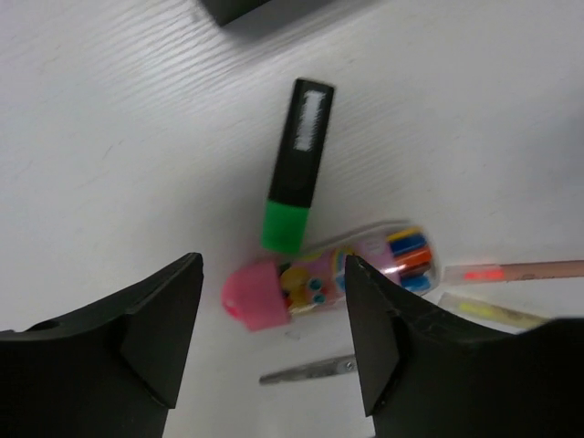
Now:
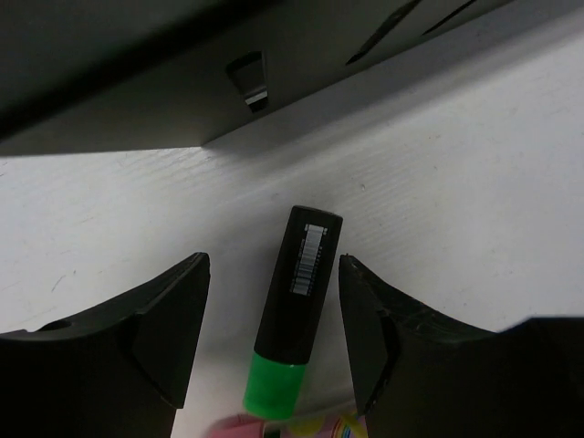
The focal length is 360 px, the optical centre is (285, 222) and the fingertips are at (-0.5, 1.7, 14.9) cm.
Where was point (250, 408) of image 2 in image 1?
[266, 246]
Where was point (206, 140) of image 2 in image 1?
[226, 20]
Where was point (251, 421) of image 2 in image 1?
[266, 261]
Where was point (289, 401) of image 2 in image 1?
[296, 239]
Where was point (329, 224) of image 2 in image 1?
[325, 89]
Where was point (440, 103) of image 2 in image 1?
out of view
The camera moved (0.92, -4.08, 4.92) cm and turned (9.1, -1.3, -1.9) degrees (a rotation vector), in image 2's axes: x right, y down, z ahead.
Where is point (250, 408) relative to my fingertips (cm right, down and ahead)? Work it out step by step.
In image 1: (266, 246)
Lens distortion: small
Without the rotation = (266, 246) rotated by (-9.1, 1.3, 1.9) degrees = (272, 304)
Parallax in y = 304 − 408 = -104 px
Pixels from centre = 304 − 222 = 82 px
Depth = (focal length × move down − pixels from centre × move ahead) ÷ parallax = (360 × (-4.08) − 82 × 4.92) ÷ (-104) = (-1468.8 − 403.44) ÷ (-104) = -1872.24 ÷ (-104) = 18.0 cm
Right of the camera = (x − centre x) × depth ÷ focal length = (250 − 285) × 18.0 ÷ 360 = -1.8 cm
Down from the camera = (y − centre y) × depth ÷ focal length = (408 − 222) × 18.0 ÷ 360 = 9.3 cm
Offset = (right, down, depth) − fingertips = (-1.8, 9.3, 18.0) − (-0.5, 1.7, 14.9) = (-1.3, 7.6, 3.1) cm
Would the fingertips close on that exact spot? no
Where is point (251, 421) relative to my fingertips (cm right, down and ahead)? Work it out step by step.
In image 1: (266, 261)
Lens distortion: small
Without the rotation = (266, 261) rotated by (-9.1, 1.3, 1.9) degrees = (271, 320)
Parallax in y = 320 − 421 = -101 px
Pixels from centre = 320 − 222 = 98 px
Depth = (focal length × move down − pixels from centre × move ahead) ÷ parallax = (360 × (-4.08) − 98 × 4.92) ÷ (-101) = (-1468.8 − 482.16) ÷ (-101) = -1950.96 ÷ (-101) = 19.3 cm
Right of the camera = (x − centre x) × depth ÷ focal length = (251 − 285) × 19.3 ÷ 360 = -1.8 cm
Down from the camera = (y − centre y) × depth ÷ focal length = (421 − 222) × 19.3 ÷ 360 = 10.7 cm
Offset = (right, down, depth) − fingertips = (-1.8, 10.7, 19.3) − (-0.5, 1.7, 14.9) = (-1.3, 9.0, 4.4) cm
Would the fingertips close on that exact spot? no
